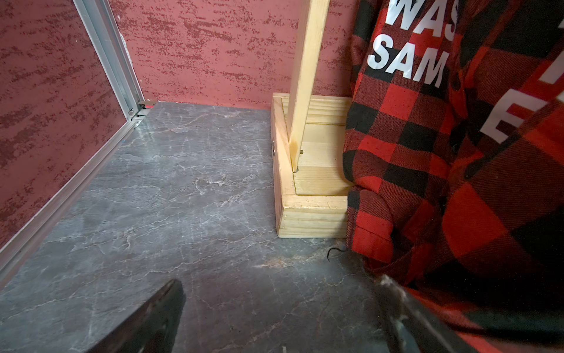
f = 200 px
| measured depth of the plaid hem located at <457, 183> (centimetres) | 15 |
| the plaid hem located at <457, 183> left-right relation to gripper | right |
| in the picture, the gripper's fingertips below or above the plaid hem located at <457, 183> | below |
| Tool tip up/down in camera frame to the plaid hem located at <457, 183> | up |
